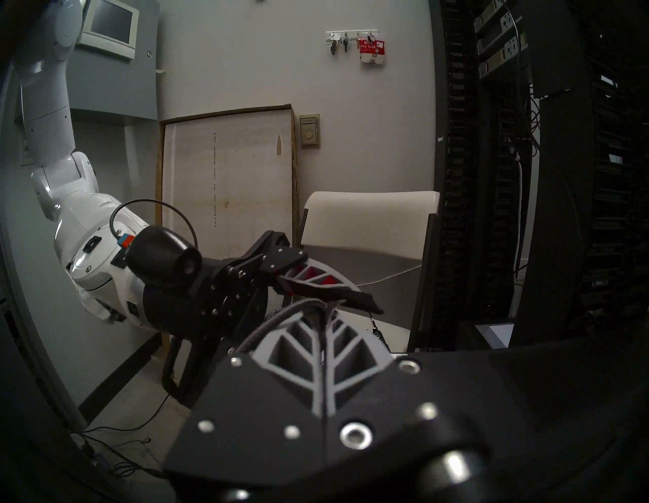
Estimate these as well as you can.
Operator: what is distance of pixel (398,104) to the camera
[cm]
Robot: Approximately 97.0 centimetres.
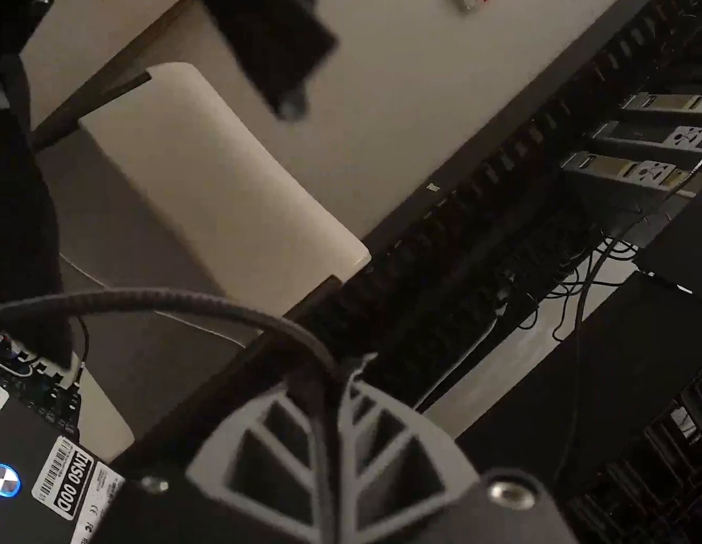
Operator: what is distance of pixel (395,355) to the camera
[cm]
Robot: Approximately 109.3 centimetres.
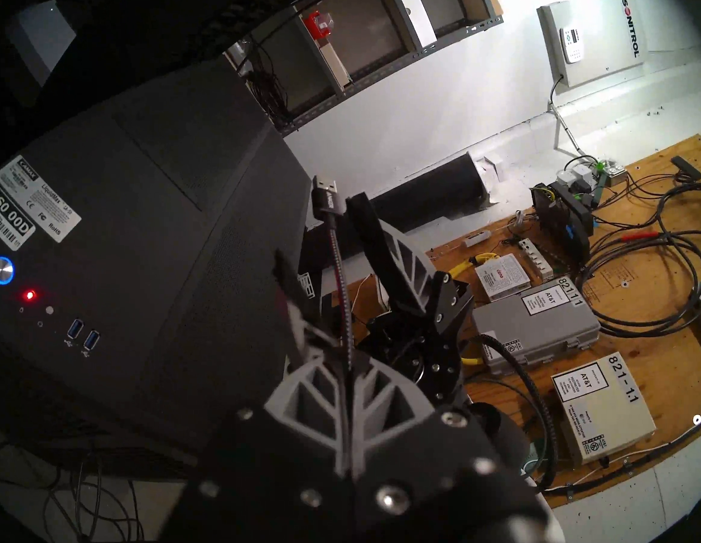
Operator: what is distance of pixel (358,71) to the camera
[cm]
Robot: Approximately 142.6 centimetres.
